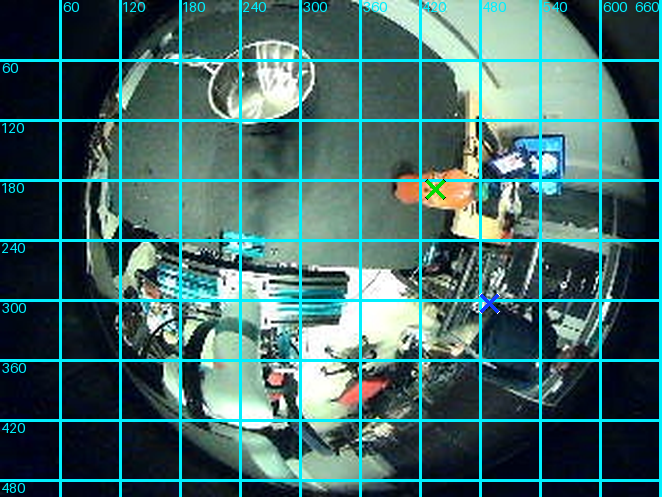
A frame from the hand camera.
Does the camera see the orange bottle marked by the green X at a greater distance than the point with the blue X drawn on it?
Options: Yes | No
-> No
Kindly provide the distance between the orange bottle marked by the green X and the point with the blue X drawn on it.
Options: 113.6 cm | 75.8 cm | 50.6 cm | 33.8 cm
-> 113.6 cm
